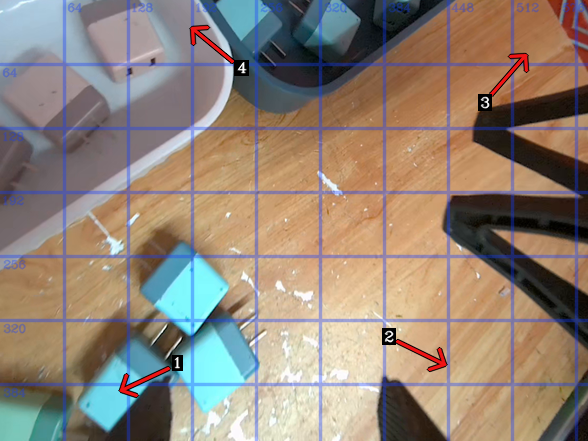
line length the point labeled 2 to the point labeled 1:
26.3 cm.
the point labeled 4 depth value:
22.7 cm.
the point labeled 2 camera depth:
32.9 cm.
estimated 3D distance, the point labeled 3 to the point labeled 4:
38.5 cm.
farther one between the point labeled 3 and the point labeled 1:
The point labeled 3.
